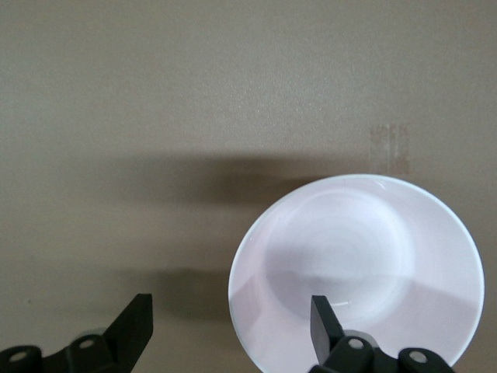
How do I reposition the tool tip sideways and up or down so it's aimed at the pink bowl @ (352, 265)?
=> Right: 7.3 centimeters / up: 1.4 centimeters
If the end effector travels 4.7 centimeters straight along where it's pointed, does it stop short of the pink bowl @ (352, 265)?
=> No
